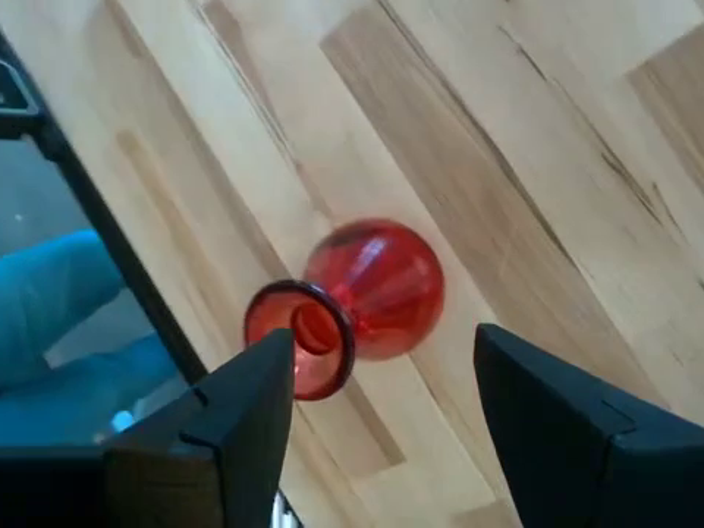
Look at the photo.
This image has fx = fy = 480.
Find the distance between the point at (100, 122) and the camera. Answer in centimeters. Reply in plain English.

Measured from the camera, the point at (100, 122) is 31.0 centimeters away.

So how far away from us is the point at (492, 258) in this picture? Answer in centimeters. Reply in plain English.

The point at (492, 258) has a depth from the camera of 23.4 centimeters.

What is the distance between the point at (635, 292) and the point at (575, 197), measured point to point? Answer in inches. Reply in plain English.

The direct distance between the point at (635, 292) and the point at (575, 197) works out to 2.0 inches.

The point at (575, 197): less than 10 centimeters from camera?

nope

